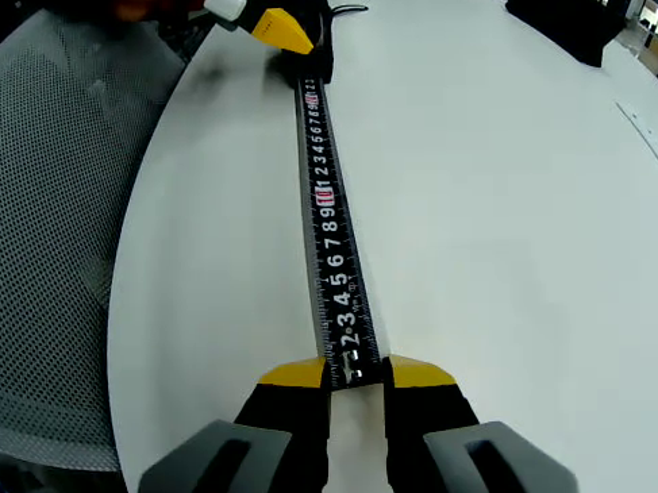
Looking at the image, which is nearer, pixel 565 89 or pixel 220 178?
pixel 220 178

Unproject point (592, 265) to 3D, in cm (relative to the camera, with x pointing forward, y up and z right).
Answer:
(13.3, -1.8, 17.7)

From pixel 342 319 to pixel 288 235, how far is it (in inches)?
2.45

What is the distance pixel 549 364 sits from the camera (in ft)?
0.38

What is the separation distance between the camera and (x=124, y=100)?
21.2cm

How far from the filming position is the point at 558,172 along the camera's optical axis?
0.17 metres

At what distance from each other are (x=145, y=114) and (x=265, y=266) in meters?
0.24

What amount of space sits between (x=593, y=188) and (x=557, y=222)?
0.07 meters

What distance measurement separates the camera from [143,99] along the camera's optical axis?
0.778 feet

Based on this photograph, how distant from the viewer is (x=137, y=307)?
0.15 meters

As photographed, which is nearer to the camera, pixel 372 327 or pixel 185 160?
pixel 372 327

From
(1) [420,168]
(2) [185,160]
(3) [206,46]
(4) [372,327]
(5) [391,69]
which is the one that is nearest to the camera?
(4) [372,327]

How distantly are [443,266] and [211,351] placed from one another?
0.13 meters

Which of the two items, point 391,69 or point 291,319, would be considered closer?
point 291,319

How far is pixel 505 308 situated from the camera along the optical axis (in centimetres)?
13.2

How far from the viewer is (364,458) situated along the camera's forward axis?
108mm

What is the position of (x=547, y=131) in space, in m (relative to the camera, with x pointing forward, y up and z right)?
(0.186, 0.100, 0.195)

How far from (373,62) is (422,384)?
0.28 m

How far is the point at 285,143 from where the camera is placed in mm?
198

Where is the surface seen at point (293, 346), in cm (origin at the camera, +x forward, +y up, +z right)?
(13.7, -5.0, -1.8)

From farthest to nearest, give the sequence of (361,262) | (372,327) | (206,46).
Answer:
(206,46) → (361,262) → (372,327)

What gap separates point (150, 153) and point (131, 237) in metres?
0.09

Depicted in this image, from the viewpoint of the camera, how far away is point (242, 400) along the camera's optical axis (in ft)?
0.41
